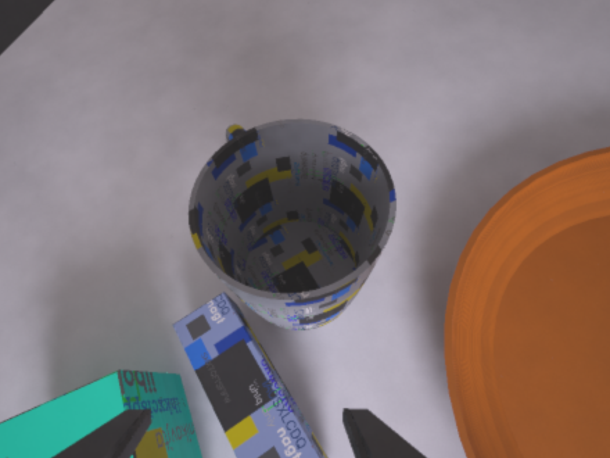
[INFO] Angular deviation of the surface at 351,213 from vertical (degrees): 3
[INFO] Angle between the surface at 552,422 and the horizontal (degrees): 0
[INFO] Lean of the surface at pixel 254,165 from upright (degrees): 1
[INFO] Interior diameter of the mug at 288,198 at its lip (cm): 7.7
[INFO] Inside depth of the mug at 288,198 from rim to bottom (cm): 8.6
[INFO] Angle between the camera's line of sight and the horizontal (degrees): 63
